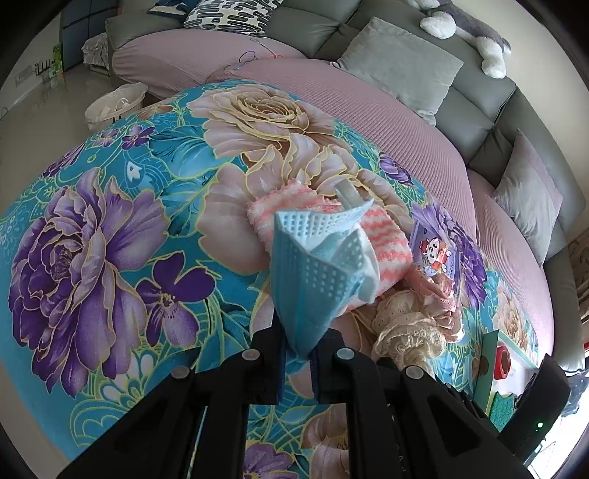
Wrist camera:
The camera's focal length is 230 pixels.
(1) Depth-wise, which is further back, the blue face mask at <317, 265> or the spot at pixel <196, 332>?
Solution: the spot at pixel <196, 332>
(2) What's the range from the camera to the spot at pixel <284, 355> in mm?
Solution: 80 mm
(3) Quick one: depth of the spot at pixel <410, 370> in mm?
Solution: 65 mm
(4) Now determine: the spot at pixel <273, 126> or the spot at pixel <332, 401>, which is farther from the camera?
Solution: the spot at pixel <273, 126>
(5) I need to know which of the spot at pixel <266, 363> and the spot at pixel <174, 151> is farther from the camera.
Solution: the spot at pixel <174, 151>
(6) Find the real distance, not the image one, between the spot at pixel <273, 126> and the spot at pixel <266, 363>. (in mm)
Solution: 290 mm
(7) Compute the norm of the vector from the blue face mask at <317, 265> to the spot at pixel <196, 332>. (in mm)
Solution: 125 mm
